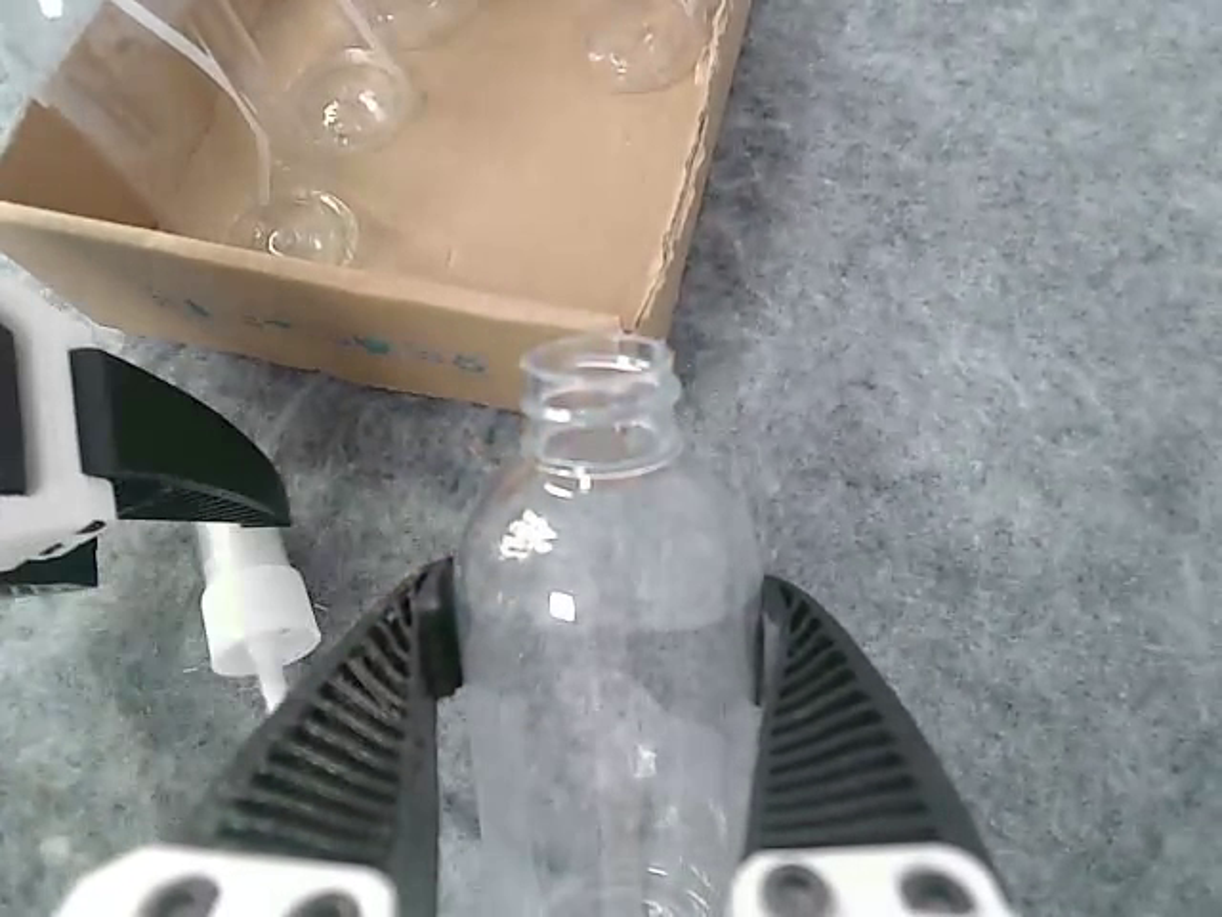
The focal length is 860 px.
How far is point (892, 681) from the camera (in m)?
0.20
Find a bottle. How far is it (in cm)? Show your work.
Location: (608, 562)
Edge pixels: (461, 625), (753, 625)
Size in the image = 753 − 461 = 292 px
Real size ≈ 4.2 cm
Depth = focal length × real size ÷ size in the image = 860 × 4.2 ÷ 292 = 12.4 cm
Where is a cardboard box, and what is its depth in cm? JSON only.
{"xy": [537, 205], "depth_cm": 25.2}
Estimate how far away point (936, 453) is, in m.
0.21
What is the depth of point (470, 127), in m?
0.27
